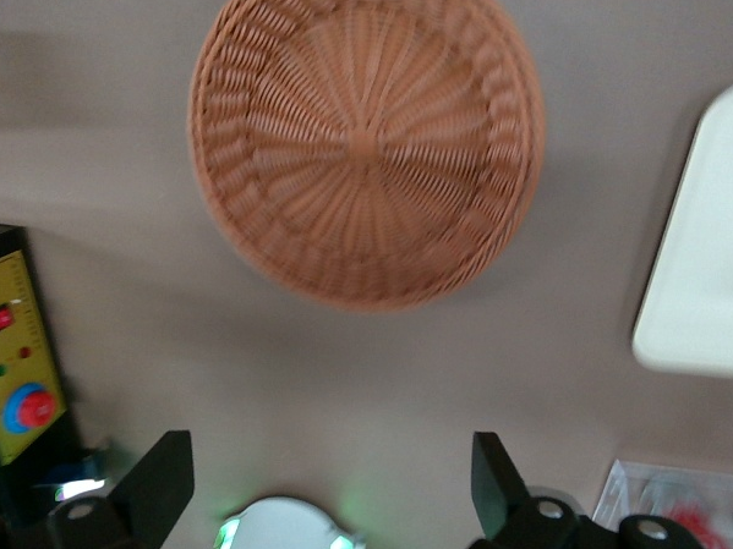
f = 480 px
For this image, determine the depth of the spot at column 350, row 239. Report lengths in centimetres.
Roughly 47.0 cm.
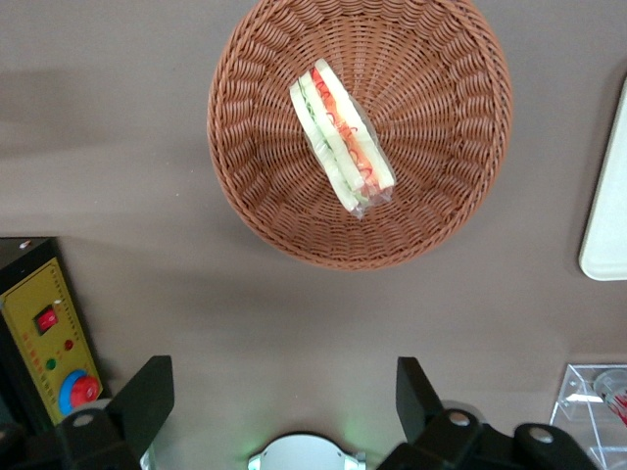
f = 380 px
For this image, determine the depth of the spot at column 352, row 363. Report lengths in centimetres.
Roughly 56.1 cm.
